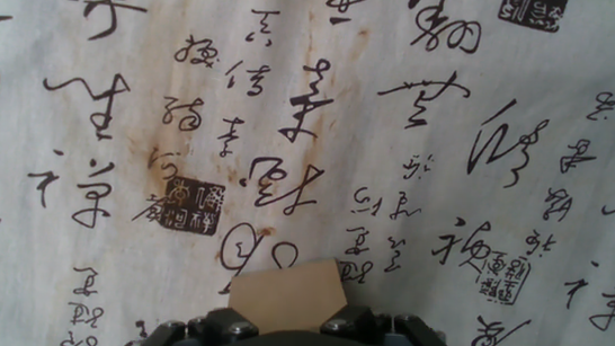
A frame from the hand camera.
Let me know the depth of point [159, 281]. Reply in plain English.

Roughly 0.280 metres from the viewpoint.

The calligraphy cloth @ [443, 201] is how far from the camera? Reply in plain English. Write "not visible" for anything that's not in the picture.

About 0.281 metres from the camera.

